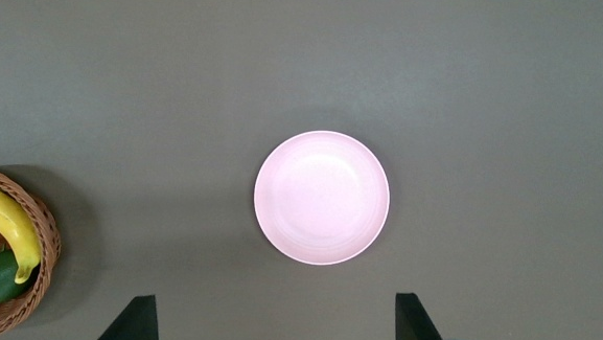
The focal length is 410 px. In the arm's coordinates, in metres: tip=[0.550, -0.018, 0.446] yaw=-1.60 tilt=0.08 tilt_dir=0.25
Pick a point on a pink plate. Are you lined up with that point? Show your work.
Pink plate: pixel (322, 199)
Spot straight below the gripper: (300, 183)
Offset right in the image ≈ 0.033 m
Offset up in the image ≈ -0.024 m
Image right, in the arm's axes = (cos(yaw), sin(yaw)) = (cos(-1.60), sin(-1.60)) = (-0.029, -1.000)
Image up, in the arm's axes = (-sin(yaw), cos(yaw)) = (1.000, -0.029)
Move = offset right × image right + offset up × image up = 0.033 × (-0.029, -1.000) + (-0.024) × (1.000, -0.029) = (-0.025, -0.032) m
New position = tip + move = (0.550, -0.018) + (-0.025, -0.032) = (0.525, -0.050) m
Distance to move = √((-0.025)² + (-0.032)²) = 0.041 m
Lined up (within 0.02 m)? 0.041 ≥ 0.02, so no
